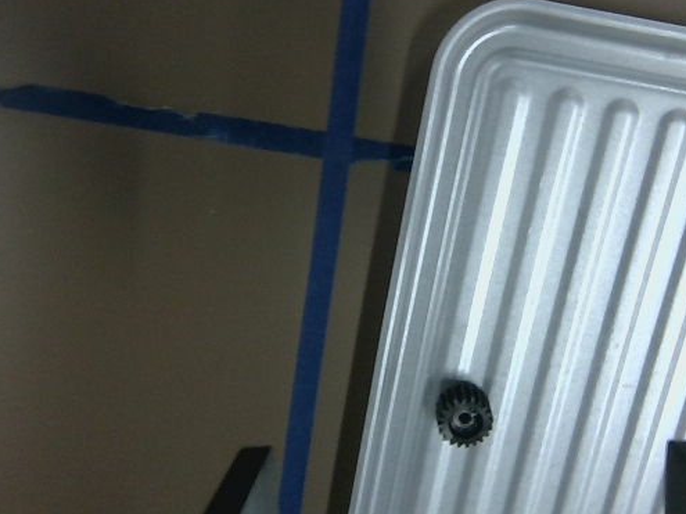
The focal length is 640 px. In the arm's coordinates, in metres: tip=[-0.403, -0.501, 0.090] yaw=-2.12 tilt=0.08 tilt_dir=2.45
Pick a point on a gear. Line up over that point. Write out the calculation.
Gear: at (463, 406)
Going straight down, the gripper lands at: (453, 338)
Offset right in the picture ≈ 0.003 m
Offset up in the picture ≈ -0.022 m
Picture right, in the arm's axes = (cos(yaw), sin(yaw)) = (cos(-2.12), sin(-2.12)) = (-0.522, -0.853)
Picture up, in the arm's axes = (-sin(yaw), cos(yaw)) = (0.853, -0.522)
Move = offset right × picture right + offset up × picture up = 0.003 × (-0.522, -0.853) + (-0.022) × (0.853, -0.522) = (-0.020, 0.009) m
New position = tip + move = (-0.403, -0.501) + (-0.020, 0.009) = (-0.423, -0.492) m
Distance to move = √((-0.020)² + 0.009²) = 0.022 m
Already lined up (within 0.02 m)? 0.022 ≥ 0.02, so no
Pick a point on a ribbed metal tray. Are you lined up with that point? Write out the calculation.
Ribbed metal tray: at (627, 248)
Going straight down, the gripper lands at: (453, 338)
Offset right in the picture ≈ 0.065 m
Offset up in the picture ≈ 0.035 m
Picture right, in the arm's axes = (cos(yaw), sin(yaw)) = (cos(-2.12), sin(-2.12)) = (-0.522, -0.853)
Picture up, in the arm's axes = (-sin(yaw), cos(yaw)) = (0.853, -0.522)
Move = offset right × picture right + offset up × picture up = 0.065 × (-0.522, -0.853) + 0.035 × (0.853, -0.522) = (-0.004, -0.074) m
New position = tip + move = (-0.403, -0.501) + (-0.004, -0.074) = (-0.407, -0.575) m
Distance to move = √((-0.004)² + (-0.074)²) = 0.074 m
Lined up (within 0.02 m)? 0.074 ≥ 0.02, so no
